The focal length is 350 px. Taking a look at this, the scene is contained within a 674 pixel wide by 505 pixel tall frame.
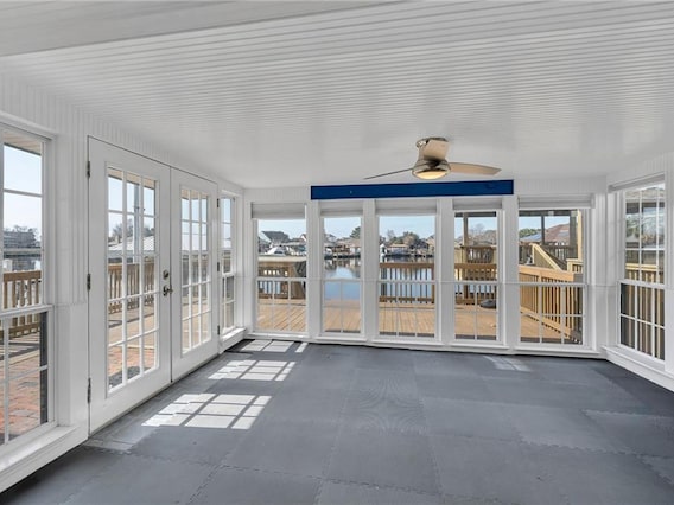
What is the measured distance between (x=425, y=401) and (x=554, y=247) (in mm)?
2931

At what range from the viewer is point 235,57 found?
1.63 metres

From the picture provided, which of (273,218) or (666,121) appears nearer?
(666,121)

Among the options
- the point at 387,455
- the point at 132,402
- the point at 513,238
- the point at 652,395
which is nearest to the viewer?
the point at 387,455

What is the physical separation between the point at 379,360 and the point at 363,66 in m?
3.33

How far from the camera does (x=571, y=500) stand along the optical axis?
6.25 ft

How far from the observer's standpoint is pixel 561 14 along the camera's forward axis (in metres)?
1.39

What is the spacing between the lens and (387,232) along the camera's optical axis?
4.90 m

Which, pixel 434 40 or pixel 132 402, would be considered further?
pixel 132 402

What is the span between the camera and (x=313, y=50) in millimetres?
1580

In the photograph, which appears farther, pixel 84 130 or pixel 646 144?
pixel 646 144

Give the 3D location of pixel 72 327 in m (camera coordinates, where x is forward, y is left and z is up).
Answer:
(2.24, 1.77, -0.50)

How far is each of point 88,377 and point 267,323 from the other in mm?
2929

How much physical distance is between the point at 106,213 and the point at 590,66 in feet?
10.3

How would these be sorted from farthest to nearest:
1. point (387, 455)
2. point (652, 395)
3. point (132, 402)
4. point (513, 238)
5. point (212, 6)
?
point (513, 238) → point (652, 395) → point (132, 402) → point (387, 455) → point (212, 6)

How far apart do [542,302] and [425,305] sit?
1491 mm

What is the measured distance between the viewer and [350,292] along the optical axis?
4.98m

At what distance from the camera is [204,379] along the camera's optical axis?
345cm

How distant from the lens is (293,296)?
5127mm

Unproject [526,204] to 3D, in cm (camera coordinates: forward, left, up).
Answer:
(458, -241, 61)

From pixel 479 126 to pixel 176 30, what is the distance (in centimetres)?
211

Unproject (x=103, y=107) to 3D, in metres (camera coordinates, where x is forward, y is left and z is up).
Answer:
(2.24, 1.55, 0.97)

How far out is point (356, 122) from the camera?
100 inches
